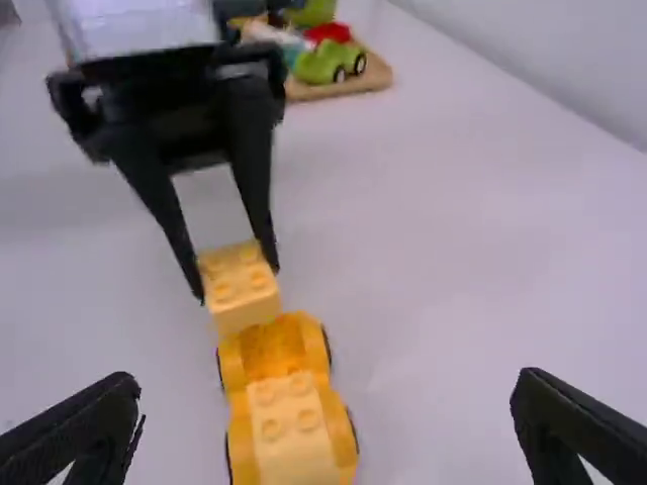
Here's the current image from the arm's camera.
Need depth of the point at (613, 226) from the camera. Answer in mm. 326 millimetres
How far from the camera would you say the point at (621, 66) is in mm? 431 millimetres
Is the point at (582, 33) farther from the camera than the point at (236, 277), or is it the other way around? The point at (582, 33)
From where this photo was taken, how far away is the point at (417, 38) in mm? 619 millimetres
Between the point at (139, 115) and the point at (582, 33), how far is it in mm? 520 millimetres
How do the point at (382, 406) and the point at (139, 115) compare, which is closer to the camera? The point at (139, 115)
